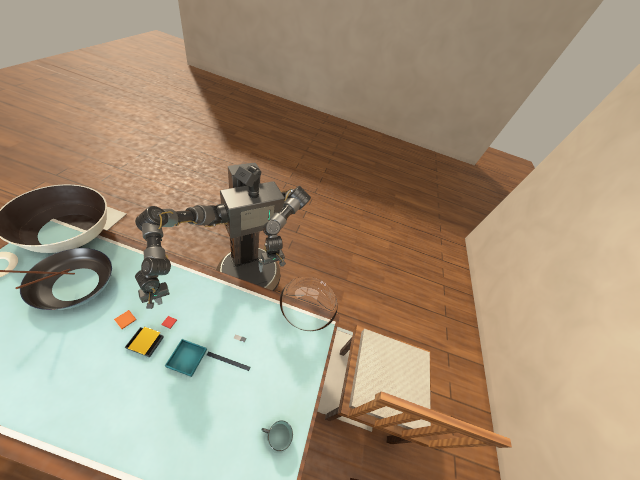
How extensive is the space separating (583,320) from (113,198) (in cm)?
420.0

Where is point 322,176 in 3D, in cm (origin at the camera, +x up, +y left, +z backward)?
(92.5, -3.6, -380.1)

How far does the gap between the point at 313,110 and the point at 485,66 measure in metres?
2.883

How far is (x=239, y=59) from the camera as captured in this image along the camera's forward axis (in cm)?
486.1

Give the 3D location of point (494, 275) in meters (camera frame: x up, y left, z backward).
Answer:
(-0.376, -1.847, -2.761)

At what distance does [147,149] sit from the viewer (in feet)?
11.017

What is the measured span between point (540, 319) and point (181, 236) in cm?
327.2

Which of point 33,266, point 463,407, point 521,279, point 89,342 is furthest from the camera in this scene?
point 521,279

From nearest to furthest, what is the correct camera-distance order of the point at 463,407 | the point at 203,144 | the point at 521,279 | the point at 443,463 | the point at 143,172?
the point at 443,463
the point at 463,407
the point at 521,279
the point at 143,172
the point at 203,144

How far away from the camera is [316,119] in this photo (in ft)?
16.021

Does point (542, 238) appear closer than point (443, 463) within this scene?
No

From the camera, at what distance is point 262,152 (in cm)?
385.6

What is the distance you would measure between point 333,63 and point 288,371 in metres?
4.886

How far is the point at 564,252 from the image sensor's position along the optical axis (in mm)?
2065

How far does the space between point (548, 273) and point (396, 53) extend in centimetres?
389.9

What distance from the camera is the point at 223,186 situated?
3.231 m

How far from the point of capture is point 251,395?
4.270 feet

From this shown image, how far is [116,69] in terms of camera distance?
4462 millimetres

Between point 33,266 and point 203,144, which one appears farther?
point 203,144

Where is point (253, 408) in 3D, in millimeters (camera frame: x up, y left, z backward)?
(-820, 324, -1270)

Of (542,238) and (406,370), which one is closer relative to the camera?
(406,370)

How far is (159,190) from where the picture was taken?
296.8 cm

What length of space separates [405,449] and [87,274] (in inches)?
94.97
